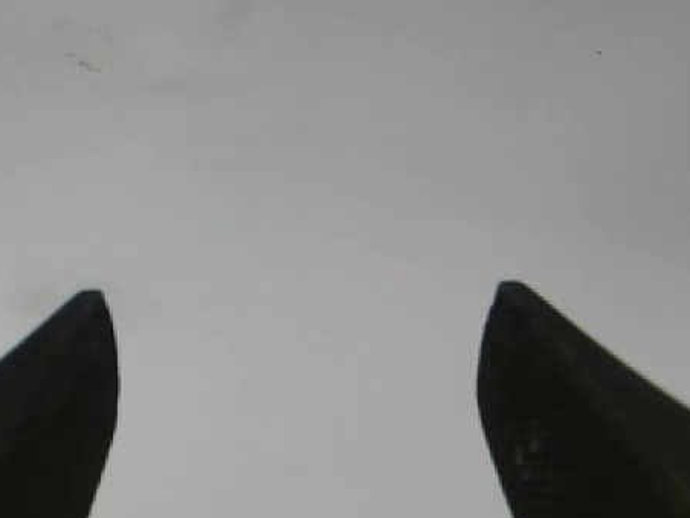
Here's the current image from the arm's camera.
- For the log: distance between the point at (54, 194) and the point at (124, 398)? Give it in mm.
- 117 millimetres
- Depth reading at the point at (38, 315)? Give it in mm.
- 338 millimetres
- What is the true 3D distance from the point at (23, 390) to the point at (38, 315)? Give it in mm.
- 272 millimetres
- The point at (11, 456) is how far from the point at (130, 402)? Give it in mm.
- 254 millimetres
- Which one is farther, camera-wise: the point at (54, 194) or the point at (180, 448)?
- the point at (54, 194)
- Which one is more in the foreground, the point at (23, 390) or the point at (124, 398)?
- the point at (23, 390)
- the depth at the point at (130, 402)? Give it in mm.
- 323 millimetres
